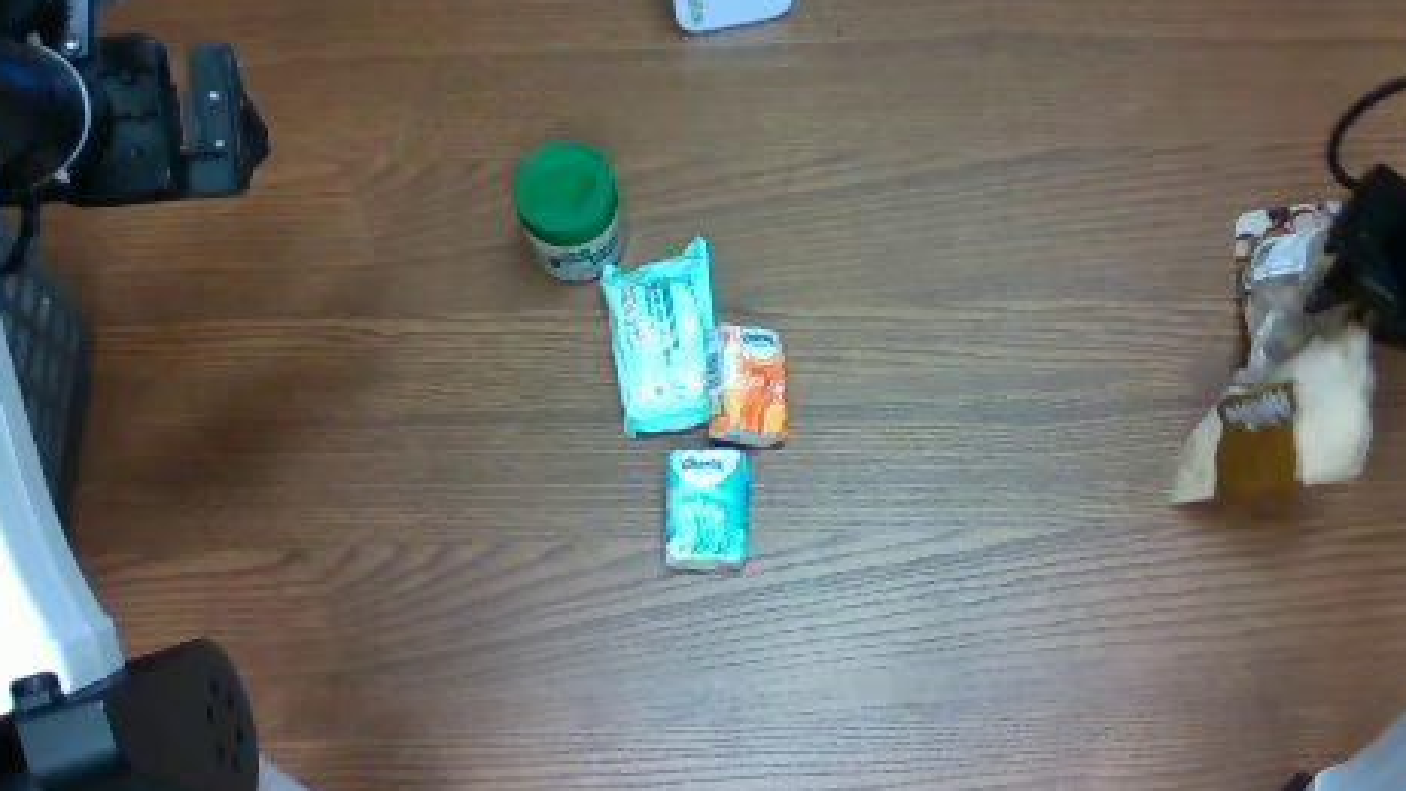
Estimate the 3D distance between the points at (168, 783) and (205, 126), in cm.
29.6
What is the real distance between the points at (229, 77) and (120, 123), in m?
0.051
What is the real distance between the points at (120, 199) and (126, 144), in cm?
2.4
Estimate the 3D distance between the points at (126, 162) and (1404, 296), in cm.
64.2
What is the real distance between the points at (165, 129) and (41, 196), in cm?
5.9
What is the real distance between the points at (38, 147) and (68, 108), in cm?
2.2
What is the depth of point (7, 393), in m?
0.432
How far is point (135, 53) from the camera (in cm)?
57.9
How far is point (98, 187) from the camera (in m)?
0.580
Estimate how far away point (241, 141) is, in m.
0.604
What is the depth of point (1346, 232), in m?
0.763
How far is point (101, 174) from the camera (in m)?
0.580
